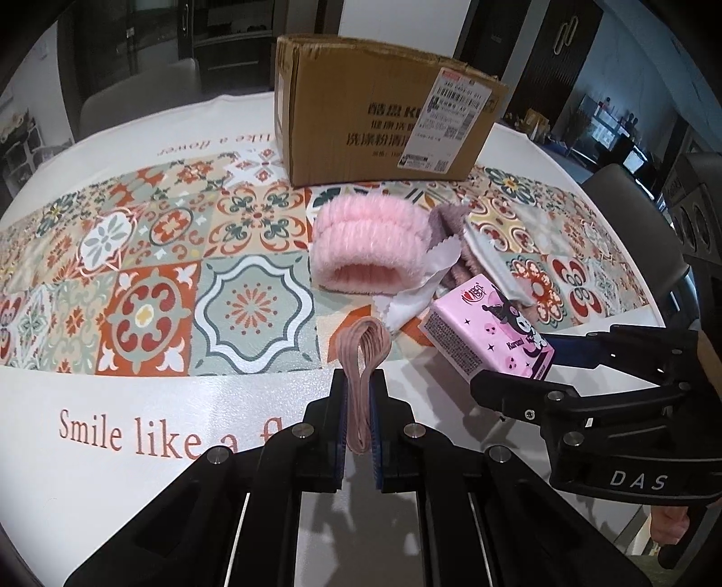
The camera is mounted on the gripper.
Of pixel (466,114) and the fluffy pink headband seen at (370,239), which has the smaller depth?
The fluffy pink headband seen at (370,239)

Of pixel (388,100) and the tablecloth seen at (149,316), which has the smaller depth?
The tablecloth seen at (149,316)

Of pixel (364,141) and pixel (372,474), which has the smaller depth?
Pixel (372,474)

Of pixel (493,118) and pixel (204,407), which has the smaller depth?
Pixel (204,407)

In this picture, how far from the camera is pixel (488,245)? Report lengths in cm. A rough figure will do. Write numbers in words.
Twenty-one centimetres

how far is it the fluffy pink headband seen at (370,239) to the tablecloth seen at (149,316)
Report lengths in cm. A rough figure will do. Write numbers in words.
Seventeen centimetres

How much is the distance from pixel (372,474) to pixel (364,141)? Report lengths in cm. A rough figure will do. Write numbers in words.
Twenty-seven centimetres

